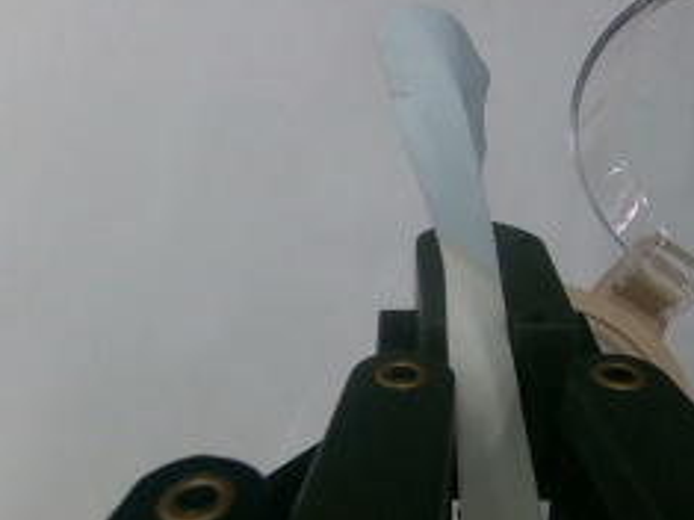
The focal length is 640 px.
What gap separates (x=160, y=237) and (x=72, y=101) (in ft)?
0.263

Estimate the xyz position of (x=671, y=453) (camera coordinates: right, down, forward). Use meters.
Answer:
(0.033, 0.020, 0.061)

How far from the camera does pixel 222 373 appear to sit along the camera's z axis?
0.835 ft

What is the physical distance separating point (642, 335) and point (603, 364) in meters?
0.086

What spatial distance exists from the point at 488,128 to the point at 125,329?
174 millimetres

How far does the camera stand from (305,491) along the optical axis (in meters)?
0.061

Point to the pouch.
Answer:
(450, 190)

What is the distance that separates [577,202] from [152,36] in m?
0.208

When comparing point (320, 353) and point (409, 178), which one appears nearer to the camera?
point (320, 353)

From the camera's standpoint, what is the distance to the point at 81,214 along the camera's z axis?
11.20 inches

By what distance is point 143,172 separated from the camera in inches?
11.38

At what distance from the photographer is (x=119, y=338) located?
263 mm

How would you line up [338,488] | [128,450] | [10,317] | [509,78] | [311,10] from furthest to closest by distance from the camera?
[311,10] → [509,78] → [10,317] → [128,450] → [338,488]

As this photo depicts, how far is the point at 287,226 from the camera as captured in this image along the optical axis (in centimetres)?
27.5

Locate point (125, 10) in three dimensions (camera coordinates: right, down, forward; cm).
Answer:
(-10.1, -11.6, 32.1)

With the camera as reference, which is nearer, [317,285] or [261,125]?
[317,285]

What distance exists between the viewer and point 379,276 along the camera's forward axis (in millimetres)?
263

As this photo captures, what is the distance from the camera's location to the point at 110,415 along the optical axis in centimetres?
25.3
